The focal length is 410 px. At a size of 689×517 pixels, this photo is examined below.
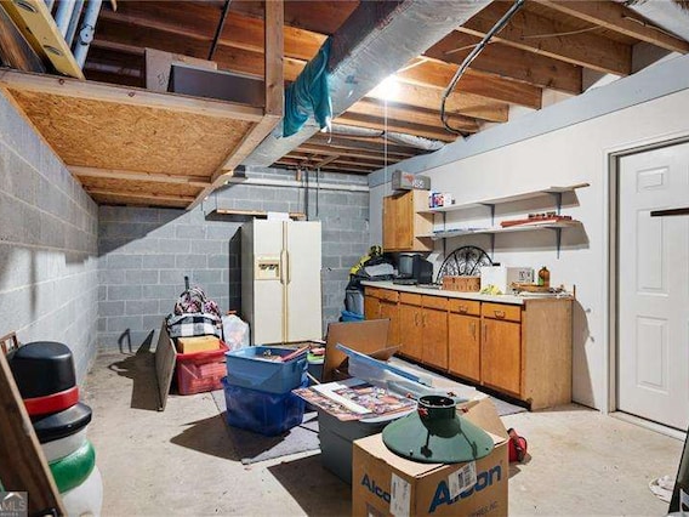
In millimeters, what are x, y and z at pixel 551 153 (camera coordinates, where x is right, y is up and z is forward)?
(1866, 946, 3729)

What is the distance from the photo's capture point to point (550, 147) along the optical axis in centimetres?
374

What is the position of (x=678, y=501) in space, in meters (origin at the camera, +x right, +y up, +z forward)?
(1.25, -0.91, 1.55)

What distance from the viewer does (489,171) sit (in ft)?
14.4

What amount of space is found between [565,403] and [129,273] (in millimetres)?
5110

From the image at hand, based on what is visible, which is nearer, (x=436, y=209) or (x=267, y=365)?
(x=267, y=365)

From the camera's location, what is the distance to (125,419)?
3.07 metres

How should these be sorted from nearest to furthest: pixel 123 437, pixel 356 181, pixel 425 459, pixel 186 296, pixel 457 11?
1. pixel 425 459
2. pixel 457 11
3. pixel 123 437
4. pixel 186 296
5. pixel 356 181

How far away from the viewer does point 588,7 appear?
2329 mm

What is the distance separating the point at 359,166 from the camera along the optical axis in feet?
20.7

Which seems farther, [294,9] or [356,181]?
[356,181]

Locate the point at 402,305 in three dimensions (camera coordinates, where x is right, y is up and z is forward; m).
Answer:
(0.68, -0.55, 4.84)

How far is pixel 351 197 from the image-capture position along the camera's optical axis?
6.55 metres

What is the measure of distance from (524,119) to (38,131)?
3.88 meters

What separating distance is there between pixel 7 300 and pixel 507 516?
7.82 ft

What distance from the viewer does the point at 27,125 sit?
2059 millimetres

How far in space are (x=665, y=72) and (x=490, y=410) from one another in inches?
103

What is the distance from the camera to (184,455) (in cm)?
254

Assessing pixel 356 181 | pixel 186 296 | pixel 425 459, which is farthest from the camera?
pixel 356 181

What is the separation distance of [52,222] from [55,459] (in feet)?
6.86

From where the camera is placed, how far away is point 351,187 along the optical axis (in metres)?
6.51

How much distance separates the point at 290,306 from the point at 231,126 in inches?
139
